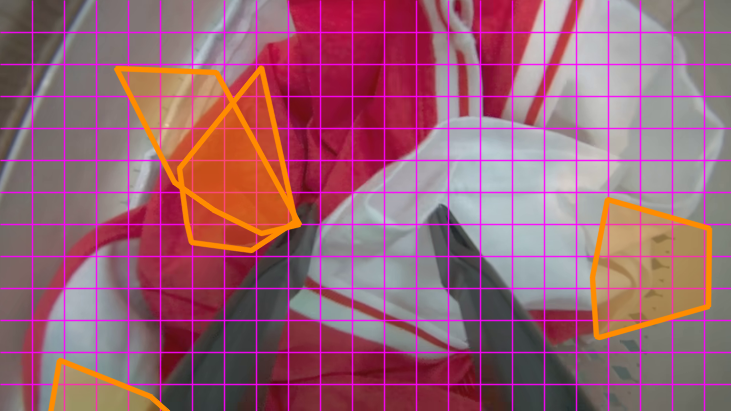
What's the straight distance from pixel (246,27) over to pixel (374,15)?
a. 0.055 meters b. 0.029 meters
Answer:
a. 0.055 meters
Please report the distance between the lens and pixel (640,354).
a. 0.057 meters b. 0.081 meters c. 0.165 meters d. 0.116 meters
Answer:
d. 0.116 meters
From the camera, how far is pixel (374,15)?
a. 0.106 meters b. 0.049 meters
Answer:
a. 0.106 meters
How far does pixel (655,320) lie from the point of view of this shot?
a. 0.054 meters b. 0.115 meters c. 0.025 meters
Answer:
b. 0.115 meters
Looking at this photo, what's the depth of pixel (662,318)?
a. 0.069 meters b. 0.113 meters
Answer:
b. 0.113 meters
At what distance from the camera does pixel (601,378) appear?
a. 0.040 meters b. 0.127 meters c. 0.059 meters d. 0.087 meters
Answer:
b. 0.127 meters
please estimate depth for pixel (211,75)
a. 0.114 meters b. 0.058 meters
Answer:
a. 0.114 meters
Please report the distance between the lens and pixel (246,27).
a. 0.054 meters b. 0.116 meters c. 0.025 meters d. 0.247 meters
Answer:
b. 0.116 meters
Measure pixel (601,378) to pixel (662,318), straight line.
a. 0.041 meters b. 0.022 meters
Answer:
a. 0.041 meters
